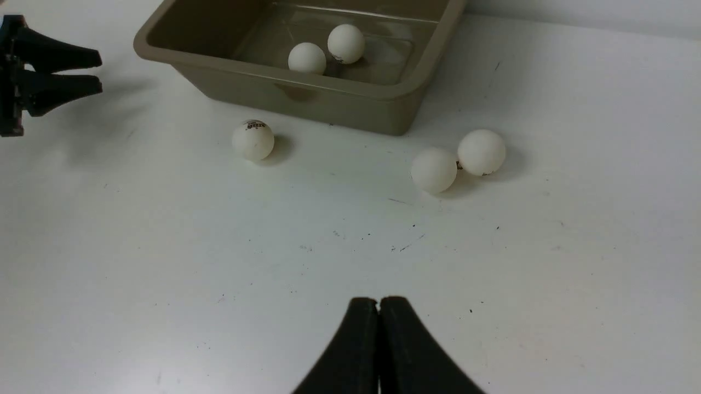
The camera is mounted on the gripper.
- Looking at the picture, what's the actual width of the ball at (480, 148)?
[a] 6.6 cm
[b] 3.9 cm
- b
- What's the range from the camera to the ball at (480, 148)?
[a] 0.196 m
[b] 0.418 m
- b
